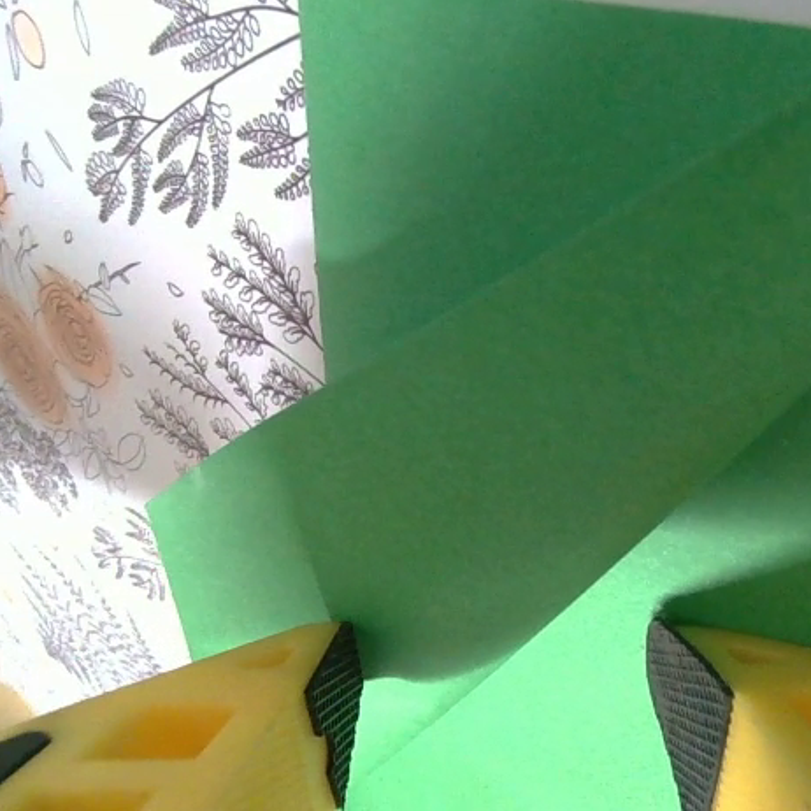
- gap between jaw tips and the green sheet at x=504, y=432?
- That's about 3.3 centimeters.
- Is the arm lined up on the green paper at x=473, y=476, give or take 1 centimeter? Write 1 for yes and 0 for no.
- 0
